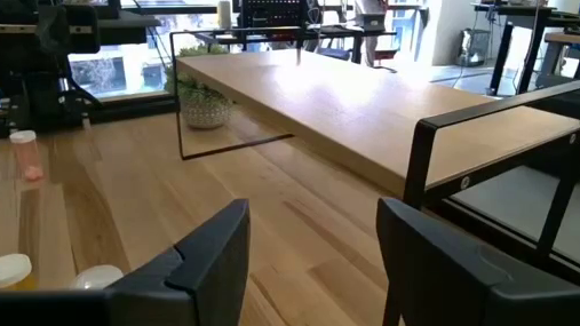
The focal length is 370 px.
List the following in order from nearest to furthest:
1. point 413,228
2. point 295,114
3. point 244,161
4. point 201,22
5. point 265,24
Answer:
point 413,228
point 295,114
point 244,161
point 265,24
point 201,22

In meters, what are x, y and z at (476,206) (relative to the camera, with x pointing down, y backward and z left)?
(0.052, -0.450, -0.224)

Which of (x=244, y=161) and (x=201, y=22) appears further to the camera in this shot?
(x=201, y=22)

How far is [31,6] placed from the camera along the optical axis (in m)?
0.452

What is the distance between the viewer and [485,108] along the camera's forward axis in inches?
7.86

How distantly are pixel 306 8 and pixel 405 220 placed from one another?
266.3cm

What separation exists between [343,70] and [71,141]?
1.493 ft

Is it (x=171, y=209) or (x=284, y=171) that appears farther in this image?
(x=284, y=171)

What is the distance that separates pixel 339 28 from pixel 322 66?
2727 mm

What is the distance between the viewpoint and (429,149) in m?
0.172

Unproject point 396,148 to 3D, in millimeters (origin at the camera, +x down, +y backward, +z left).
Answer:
(-9, -226, -65)

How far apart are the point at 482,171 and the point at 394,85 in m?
0.190

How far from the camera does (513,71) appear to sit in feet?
11.833

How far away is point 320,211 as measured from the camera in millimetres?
436

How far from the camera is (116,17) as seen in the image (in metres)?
1.026

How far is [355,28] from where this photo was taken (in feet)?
9.771

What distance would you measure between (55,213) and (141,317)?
441 mm

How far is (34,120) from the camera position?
611 mm

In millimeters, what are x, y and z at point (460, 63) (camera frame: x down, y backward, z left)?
(-1369, -5056, -2340)

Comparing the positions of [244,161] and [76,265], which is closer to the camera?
[76,265]

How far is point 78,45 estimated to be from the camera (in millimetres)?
487

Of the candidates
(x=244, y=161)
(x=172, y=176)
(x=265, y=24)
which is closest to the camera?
(x=172, y=176)

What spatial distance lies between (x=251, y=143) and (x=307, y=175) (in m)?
0.137
